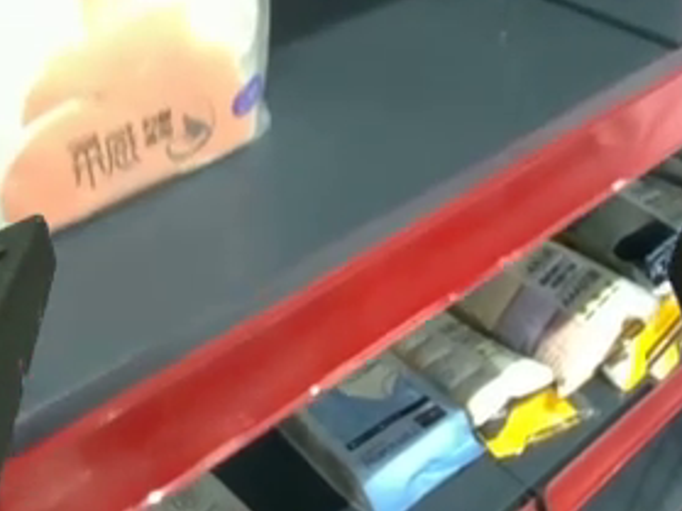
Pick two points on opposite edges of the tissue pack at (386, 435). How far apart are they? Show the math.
Actual size ≈ 12.7 cm
Endpoints: (331, 480), (439, 393)
Size in pixels = sqrt((439 - 331)^2 + (480 - 393)^2) = 139 px
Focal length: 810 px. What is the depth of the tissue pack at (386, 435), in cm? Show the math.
Distance = focal length * actual size / size in pixels = 810 * 12.7 / 139 = 74.0 cm
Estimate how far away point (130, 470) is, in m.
0.271
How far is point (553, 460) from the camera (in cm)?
73.8
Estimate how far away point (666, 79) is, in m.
0.412
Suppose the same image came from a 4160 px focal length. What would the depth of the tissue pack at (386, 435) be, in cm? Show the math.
Distance = focal length * actual size / size in pixels = 4160 * 12.7 / 139 = 380.1 cm
